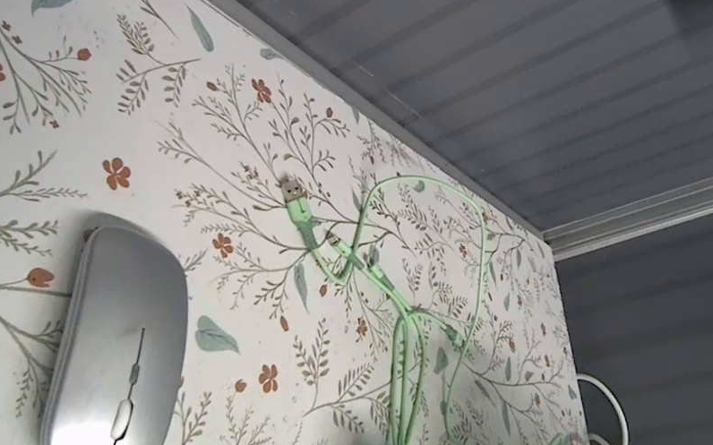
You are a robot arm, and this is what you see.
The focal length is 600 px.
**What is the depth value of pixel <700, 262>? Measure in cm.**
82.9cm from the camera.

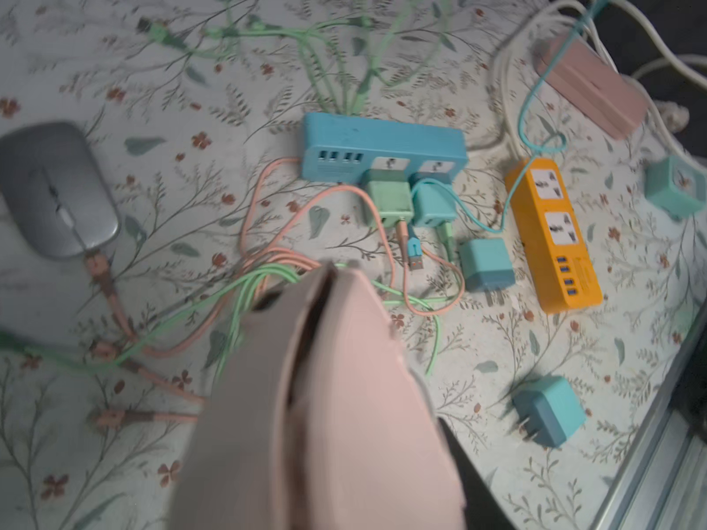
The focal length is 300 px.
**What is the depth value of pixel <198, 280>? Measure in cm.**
24.3cm from the camera.

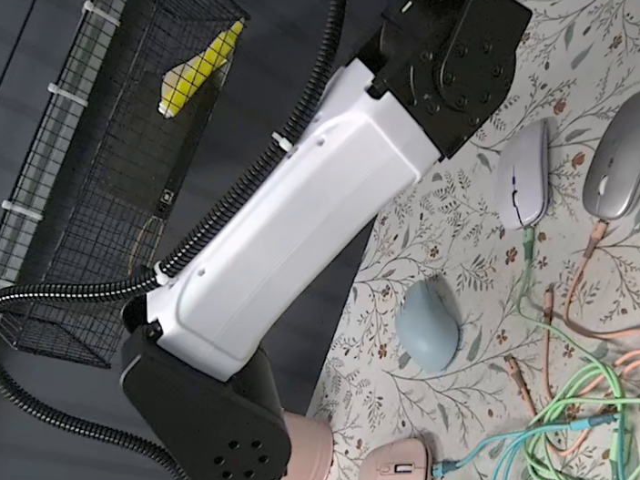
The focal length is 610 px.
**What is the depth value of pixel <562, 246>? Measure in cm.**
53.2cm from the camera.

